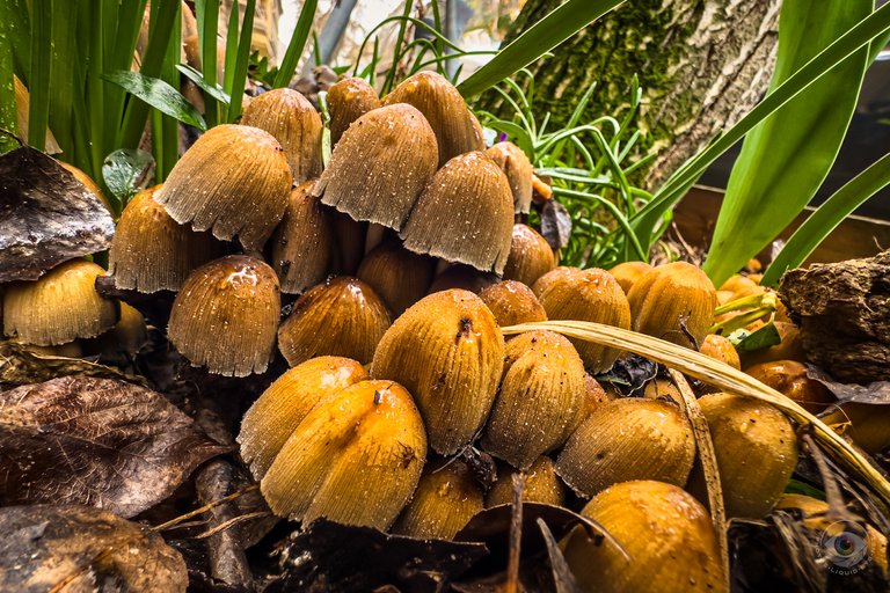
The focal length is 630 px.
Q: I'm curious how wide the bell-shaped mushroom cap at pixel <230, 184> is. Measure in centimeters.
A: 3.0 cm
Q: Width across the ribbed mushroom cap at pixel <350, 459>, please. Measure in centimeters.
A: 3.0 cm
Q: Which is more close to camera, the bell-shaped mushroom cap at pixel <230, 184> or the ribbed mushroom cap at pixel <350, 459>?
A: the ribbed mushroom cap
